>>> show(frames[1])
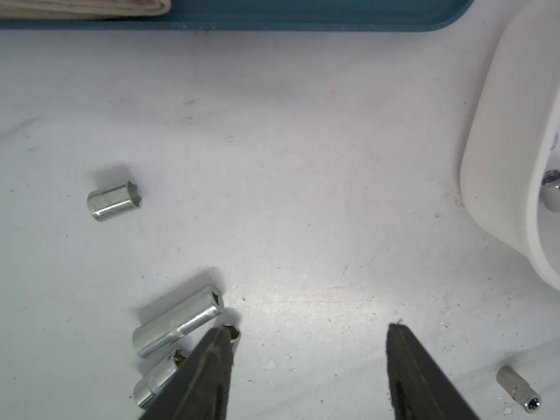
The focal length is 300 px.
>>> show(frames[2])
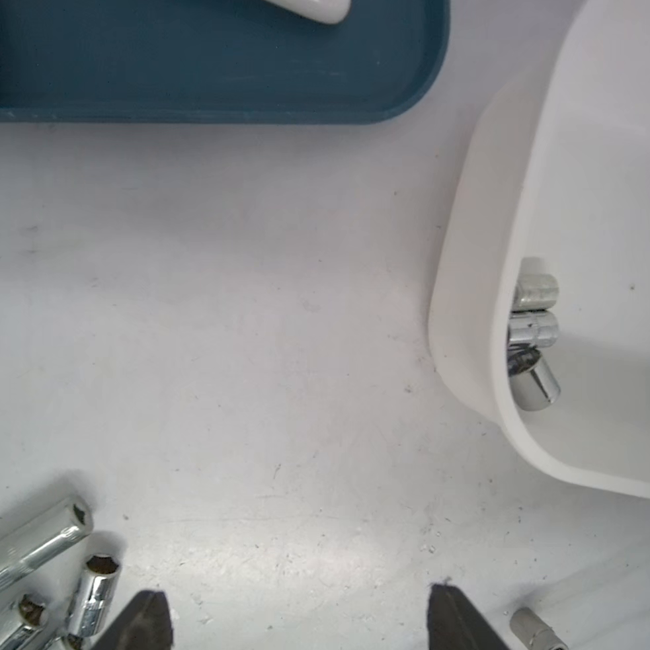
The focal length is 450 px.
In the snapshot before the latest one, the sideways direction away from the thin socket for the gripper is left.
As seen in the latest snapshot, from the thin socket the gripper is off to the right.
